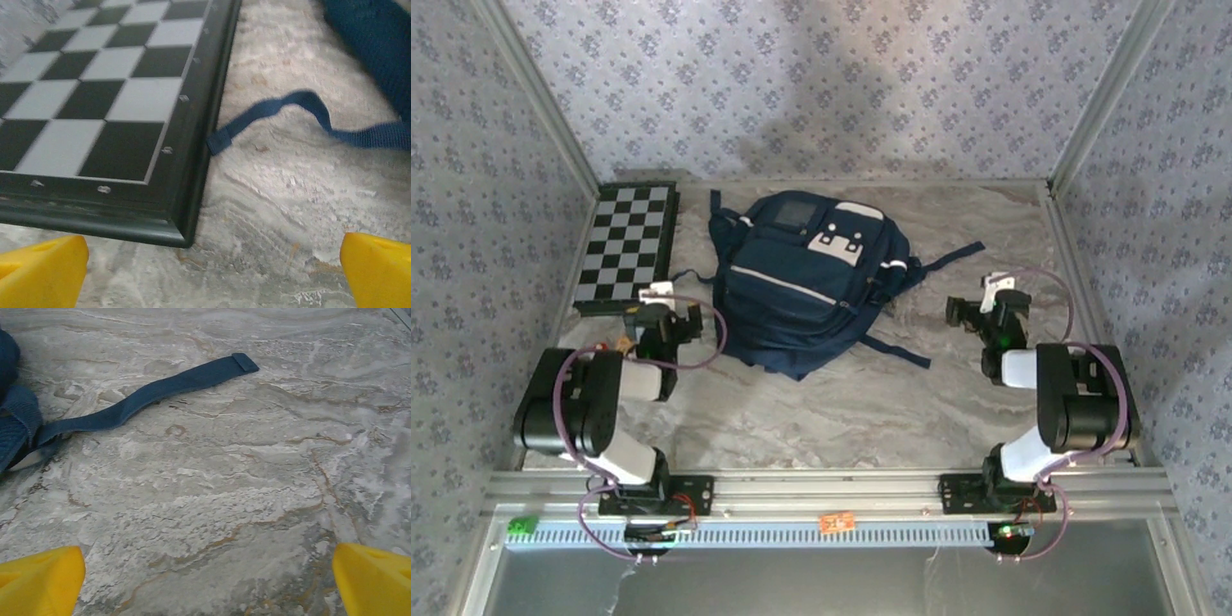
The loose blue strap at <308, 100> is located 12 centimeters from the end effector's fingertips.
